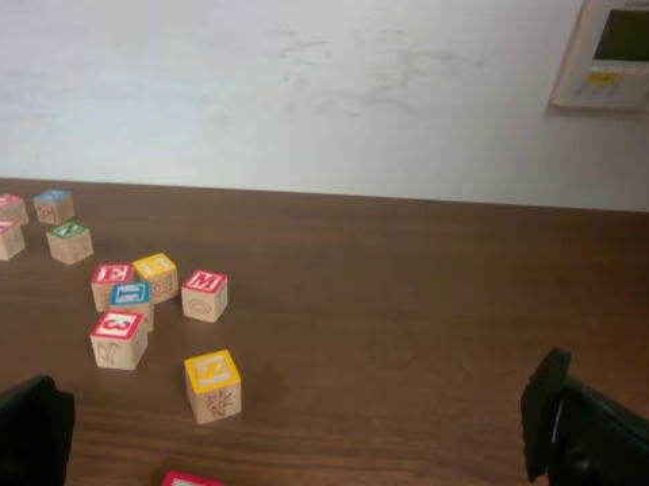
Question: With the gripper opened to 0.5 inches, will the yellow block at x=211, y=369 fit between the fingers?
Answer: No

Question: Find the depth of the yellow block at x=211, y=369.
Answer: 11.3 inches

